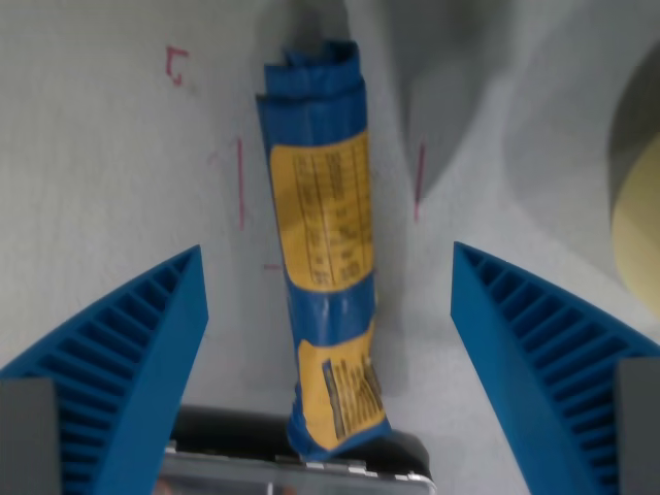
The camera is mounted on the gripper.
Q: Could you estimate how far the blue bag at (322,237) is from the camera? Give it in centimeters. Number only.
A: 19.9
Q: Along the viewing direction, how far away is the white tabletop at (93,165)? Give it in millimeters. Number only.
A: 225
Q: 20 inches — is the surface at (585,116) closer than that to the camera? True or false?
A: true
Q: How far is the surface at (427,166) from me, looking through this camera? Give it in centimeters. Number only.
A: 22.6
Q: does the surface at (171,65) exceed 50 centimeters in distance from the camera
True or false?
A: false
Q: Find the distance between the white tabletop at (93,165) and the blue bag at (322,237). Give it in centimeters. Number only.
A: 9.1
